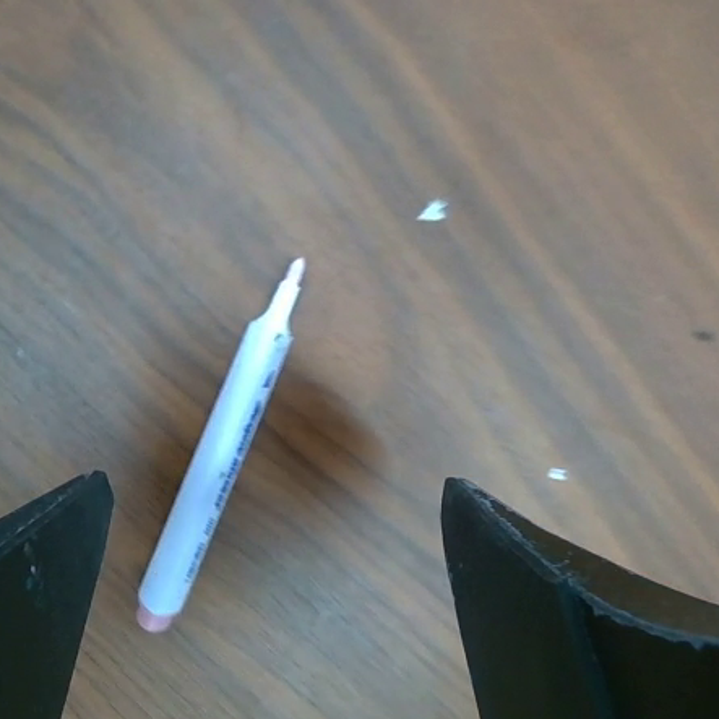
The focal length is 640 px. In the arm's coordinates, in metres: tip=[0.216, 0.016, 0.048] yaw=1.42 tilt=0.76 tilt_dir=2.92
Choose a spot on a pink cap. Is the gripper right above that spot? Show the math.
Pink cap: at (154, 624)
Where the gripper would land: (268, 468)
Gap right in the picture ≈ -0.034 m
Gap up in the picture ≈ -0.045 m
Picture right, in the arm's axes = (cos(yaw), sin(yaw)) = (cos(1.42), sin(1.42)) = (0.150, 0.989)
Picture up, in the arm's axes = (-sin(yaw), cos(yaw)) = (-0.989, 0.150)
Move = gap right · picture right + gap up · picture up = -0.034 · (0.150, 0.989) + (-0.045) · (-0.989, 0.150) = (0.039, -0.040) m
New position = tip + move = (0.216, 0.016) + (0.039, -0.040) = (0.255, -0.024) m
Distance to move = √(0.039² + (-0.040)²) = 0.056 m
Lined up (within 0.02 m)? 0.056 ≥ 0.02, so no
